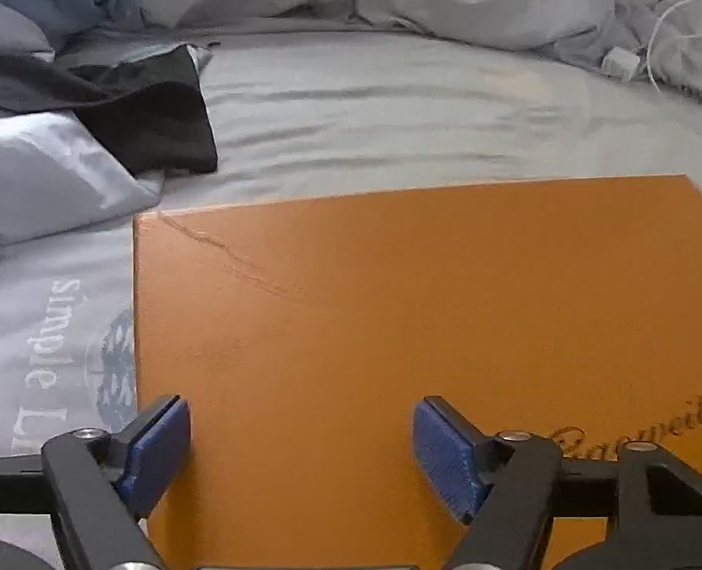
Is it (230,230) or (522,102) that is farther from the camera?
(522,102)

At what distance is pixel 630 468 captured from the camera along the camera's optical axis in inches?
3.39

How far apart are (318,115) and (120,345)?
13.40 inches

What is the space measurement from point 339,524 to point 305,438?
0.080 feet

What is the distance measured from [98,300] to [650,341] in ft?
1.04

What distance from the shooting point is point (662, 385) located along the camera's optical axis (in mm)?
169

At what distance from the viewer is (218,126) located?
0.54 m

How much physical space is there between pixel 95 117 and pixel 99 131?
0.01m

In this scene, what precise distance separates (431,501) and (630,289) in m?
0.12

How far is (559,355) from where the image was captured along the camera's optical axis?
172 mm

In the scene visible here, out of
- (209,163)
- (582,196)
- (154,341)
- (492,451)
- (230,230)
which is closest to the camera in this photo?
(492,451)

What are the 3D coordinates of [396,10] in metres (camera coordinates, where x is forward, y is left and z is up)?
(0.815, -0.074, 0.418)

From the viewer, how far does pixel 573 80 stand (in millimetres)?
739

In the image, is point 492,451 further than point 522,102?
No

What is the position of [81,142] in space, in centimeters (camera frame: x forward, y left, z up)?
(43.1, 22.1, 11.7)

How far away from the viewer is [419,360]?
0.534 ft

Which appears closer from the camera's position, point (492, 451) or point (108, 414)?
point (492, 451)

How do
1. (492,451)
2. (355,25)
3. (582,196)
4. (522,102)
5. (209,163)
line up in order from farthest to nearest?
(355,25) → (522,102) → (209,163) → (582,196) → (492,451)

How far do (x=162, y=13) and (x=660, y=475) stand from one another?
2.714ft

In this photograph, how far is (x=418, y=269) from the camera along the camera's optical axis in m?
0.19

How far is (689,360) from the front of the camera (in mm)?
178

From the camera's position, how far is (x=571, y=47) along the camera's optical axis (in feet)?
2.58

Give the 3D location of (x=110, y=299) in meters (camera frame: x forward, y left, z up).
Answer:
(0.352, 0.155, -0.010)
